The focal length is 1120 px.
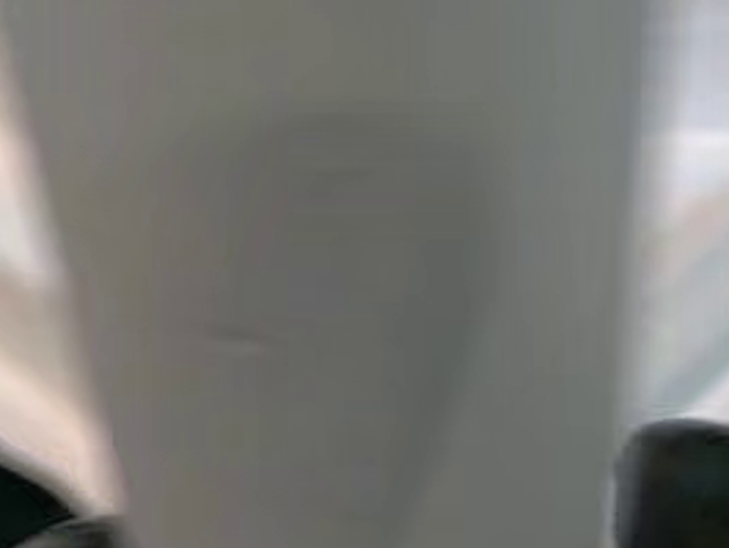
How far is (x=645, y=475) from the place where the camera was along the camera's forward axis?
0.088m

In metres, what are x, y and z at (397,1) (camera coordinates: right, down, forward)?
(0.001, -0.013, 0.056)

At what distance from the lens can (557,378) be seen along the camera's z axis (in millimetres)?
64

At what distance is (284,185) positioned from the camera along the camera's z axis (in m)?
0.057

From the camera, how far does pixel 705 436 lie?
8.9cm

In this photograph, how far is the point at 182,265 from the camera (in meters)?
0.059

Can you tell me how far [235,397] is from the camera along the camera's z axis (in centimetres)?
6.1

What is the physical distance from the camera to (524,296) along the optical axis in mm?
61

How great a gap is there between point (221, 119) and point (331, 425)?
17 mm

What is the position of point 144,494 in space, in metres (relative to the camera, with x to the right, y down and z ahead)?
(-0.013, 0.013, 0.066)

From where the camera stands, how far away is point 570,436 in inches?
2.64

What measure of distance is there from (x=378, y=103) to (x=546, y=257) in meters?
0.013

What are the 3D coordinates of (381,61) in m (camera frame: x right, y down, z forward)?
(0.001, -0.010, 0.056)

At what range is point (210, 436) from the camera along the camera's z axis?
6.2 centimetres

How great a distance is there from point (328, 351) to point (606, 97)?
0.064ft
